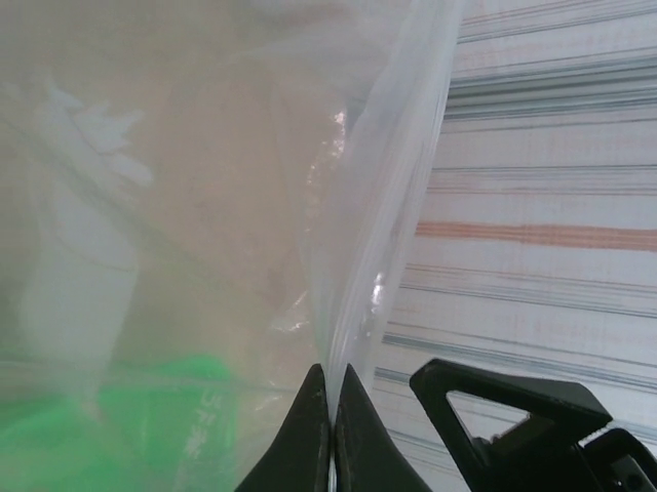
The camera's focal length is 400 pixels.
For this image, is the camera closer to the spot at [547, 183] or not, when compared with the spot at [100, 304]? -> nope
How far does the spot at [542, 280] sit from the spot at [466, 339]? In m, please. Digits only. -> 0.170
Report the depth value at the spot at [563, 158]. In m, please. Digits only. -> 0.687
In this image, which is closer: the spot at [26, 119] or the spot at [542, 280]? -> spot at [26, 119]
